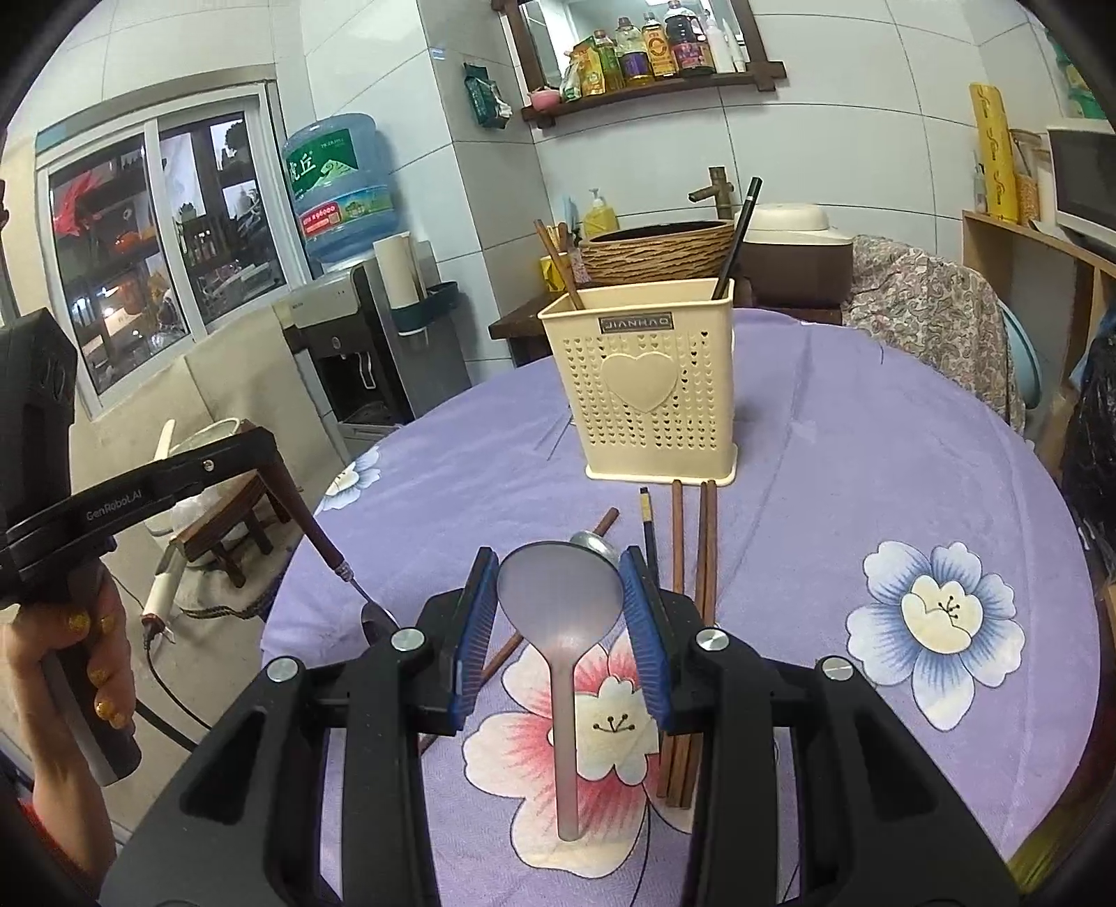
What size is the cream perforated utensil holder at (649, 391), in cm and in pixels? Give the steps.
Actual size ≈ 16.7 cm
Edge pixels: (635, 284), (640, 481)
Size in the image = √((640 - 635)² + (481 - 284)²) = 197 px
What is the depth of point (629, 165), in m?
1.04
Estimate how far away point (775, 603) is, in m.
0.23
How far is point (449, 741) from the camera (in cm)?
20.0
